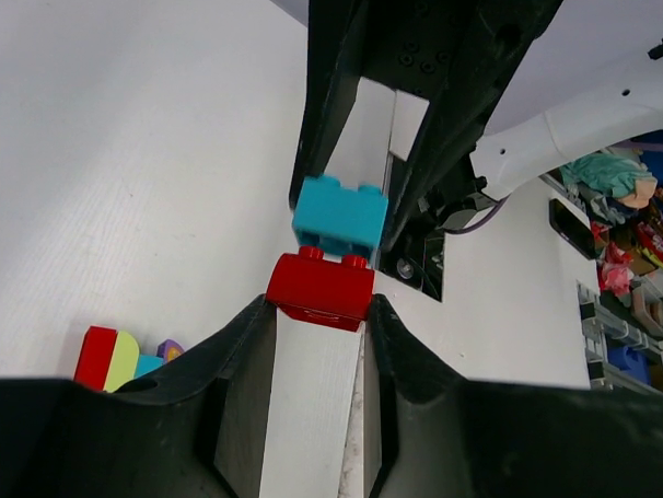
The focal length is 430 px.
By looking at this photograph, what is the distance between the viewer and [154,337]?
0.37m

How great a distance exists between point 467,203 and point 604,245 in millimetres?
2365

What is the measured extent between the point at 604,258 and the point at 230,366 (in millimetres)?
2927

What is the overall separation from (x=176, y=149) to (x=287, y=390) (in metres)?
0.28

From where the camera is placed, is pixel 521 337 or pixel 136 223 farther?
pixel 521 337

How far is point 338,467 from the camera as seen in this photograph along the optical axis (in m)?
0.43

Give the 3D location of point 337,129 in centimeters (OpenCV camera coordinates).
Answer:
(0.2, -4.7, 16.9)

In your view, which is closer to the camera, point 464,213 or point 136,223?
point 136,223

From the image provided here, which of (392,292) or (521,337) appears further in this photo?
(521,337)

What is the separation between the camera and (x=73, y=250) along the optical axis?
1.186ft

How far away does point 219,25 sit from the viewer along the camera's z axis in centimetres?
54.9

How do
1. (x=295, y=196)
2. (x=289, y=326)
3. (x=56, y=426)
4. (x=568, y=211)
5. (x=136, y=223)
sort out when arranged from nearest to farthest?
(x=56, y=426) < (x=295, y=196) < (x=136, y=223) < (x=289, y=326) < (x=568, y=211)

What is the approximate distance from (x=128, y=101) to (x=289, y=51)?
258mm

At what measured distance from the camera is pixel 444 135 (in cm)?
14.7

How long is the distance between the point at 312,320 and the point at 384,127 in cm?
57.8

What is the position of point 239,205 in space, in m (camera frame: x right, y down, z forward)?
(-0.102, -0.048, 0.472)

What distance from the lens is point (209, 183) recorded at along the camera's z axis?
1.510ft

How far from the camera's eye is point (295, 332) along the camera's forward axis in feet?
1.50

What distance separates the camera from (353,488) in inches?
16.94

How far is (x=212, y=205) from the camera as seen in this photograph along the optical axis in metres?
0.45

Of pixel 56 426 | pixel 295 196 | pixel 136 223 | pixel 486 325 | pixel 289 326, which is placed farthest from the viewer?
pixel 486 325

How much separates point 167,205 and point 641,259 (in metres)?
2.96

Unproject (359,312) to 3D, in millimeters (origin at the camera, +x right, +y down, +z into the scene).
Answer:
(8, 19, 125)
